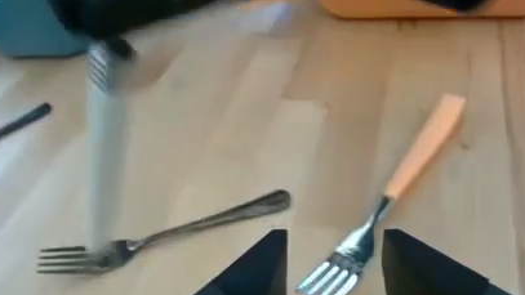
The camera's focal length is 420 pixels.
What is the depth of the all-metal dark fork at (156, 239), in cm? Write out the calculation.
Real span ≈ 18.4 cm
Endpoints: (37, 270), (288, 206)
Span in pixels = √((288 - 37)² + (270 - 206)²) = 259 px
Distance = focal length × real span / span in pixels = 420 × 18.4 / 259 = 29.8 cm
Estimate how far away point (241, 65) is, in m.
0.428
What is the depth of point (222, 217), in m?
0.299
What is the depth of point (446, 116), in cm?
31.6
